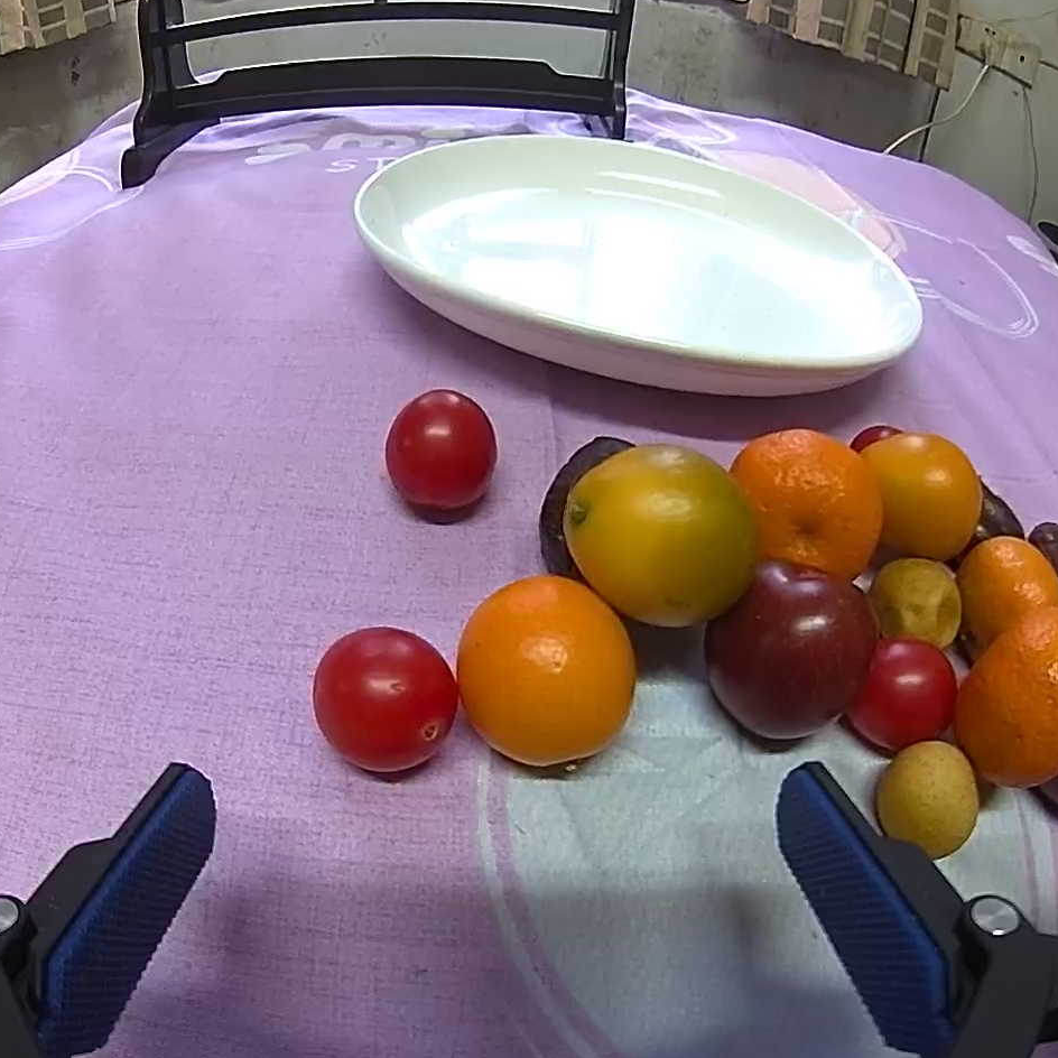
1. Where the oval white plate at (644, 263) is the reference, is the glossy red tomato at (382, 689) right or left of it in the photo? Format: JSON
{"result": "left"}
2. I need the glossy red tomato at (382, 689) at the smooth orange at (545, 664). Do I move it left or right in the picture? Format: JSON
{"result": "right"}
3. Tell me whether the smooth orange at (545, 664) needs to go down or up in the image to reach the oval white plate at (644, 263). Format: JSON
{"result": "up"}
4. Does the smooth orange at (545, 664) come in wider than 2 cm? Format: JSON
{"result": true}
